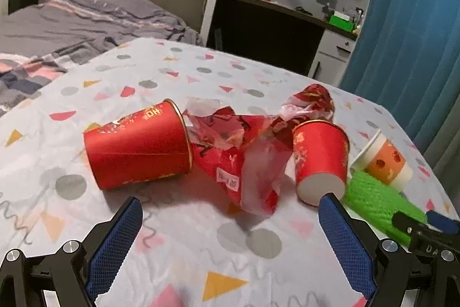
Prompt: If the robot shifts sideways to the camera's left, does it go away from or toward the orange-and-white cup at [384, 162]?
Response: away from

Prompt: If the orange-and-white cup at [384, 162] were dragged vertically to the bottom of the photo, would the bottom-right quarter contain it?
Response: yes

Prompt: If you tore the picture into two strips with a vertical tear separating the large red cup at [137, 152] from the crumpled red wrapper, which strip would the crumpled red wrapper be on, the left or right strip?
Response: right

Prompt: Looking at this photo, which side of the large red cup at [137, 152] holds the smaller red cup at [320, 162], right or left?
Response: right

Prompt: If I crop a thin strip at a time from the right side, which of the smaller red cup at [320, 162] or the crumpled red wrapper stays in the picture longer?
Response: the crumpled red wrapper

